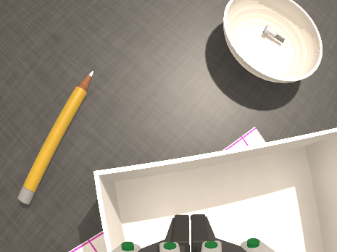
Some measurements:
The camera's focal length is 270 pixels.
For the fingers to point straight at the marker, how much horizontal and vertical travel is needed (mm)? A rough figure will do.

That's 118 mm left and 29 mm up.

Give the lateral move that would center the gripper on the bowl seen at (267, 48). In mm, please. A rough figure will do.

87 mm right, more or less.

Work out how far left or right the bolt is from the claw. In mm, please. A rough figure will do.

Something like 94 mm right.

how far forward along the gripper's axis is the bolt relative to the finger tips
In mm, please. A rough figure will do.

Something like 173 mm.

